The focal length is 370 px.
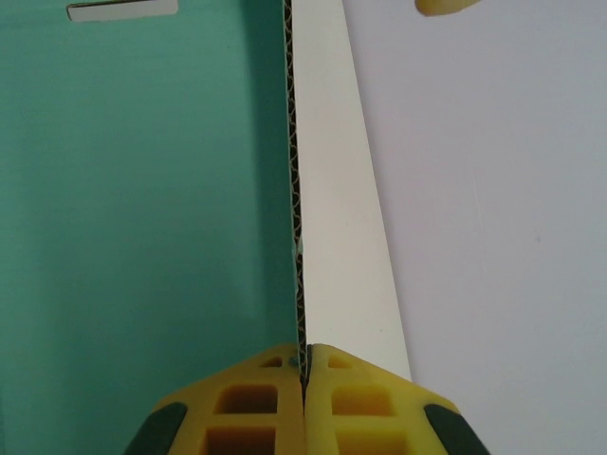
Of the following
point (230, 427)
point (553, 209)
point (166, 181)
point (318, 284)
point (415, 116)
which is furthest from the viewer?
point (415, 116)

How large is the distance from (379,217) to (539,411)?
290mm

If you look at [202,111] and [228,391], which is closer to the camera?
[228,391]

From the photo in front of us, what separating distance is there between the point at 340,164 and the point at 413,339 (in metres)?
0.258

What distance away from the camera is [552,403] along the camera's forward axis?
41.3 centimetres

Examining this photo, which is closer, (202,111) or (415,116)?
(202,111)

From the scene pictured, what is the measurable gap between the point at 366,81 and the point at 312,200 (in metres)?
0.234

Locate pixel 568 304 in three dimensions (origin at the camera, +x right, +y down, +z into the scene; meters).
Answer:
(0.283, 0.084, 0.395)

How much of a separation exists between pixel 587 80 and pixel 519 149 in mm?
88

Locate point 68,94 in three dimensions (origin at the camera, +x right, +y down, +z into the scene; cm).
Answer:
(-7.6, -4.3, 11.7)

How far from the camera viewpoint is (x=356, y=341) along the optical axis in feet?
1.250

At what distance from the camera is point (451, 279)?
45.8 cm

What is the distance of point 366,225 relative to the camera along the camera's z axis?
449 mm

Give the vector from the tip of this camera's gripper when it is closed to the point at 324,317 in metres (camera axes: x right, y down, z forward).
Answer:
(0.017, 0.046, 0.244)

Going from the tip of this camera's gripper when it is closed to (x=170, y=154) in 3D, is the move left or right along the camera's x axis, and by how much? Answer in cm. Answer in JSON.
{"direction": "left", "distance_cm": 4.5}

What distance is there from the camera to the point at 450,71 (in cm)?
43.5

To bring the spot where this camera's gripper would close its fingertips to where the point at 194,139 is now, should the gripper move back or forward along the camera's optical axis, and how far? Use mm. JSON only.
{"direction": "forward", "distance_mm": 29}

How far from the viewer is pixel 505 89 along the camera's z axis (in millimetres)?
408

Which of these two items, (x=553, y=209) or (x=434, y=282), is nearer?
(x=553, y=209)

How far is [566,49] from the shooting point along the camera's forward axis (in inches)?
14.94

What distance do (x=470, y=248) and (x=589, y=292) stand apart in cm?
12.3

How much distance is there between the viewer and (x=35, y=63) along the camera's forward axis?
4.59 inches

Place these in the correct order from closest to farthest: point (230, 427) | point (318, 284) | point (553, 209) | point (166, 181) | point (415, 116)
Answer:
point (230, 427) → point (166, 181) → point (318, 284) → point (553, 209) → point (415, 116)

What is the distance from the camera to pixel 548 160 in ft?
1.288

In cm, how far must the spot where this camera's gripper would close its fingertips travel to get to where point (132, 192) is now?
7.7

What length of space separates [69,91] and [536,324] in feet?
1.550

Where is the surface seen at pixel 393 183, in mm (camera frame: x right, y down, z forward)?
(115, -57, 487)
